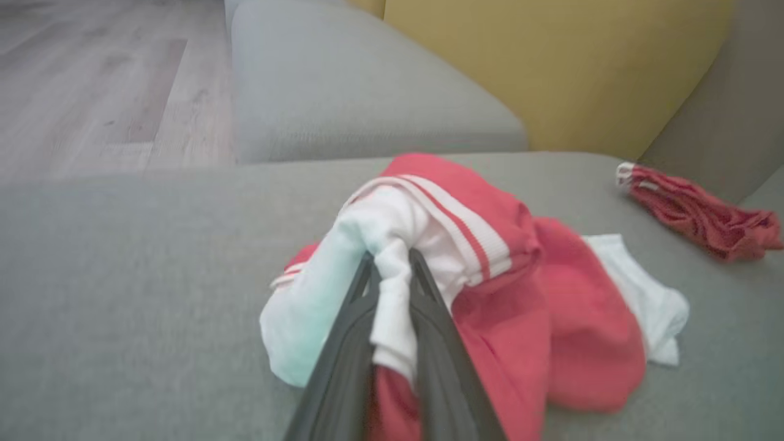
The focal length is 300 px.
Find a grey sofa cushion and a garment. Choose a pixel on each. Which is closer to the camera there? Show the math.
Grey sofa cushion: pixel (346, 94), depth ≈ 50.5 cm
Garment: pixel (712, 233), depth ≈ 29.5 cm
Comparison: 29.5 < 50.5
Answer: garment
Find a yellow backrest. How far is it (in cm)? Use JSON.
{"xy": [595, 65], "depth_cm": 54.0}
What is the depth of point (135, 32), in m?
1.612
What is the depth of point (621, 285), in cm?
22.7
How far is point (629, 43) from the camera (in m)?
0.496
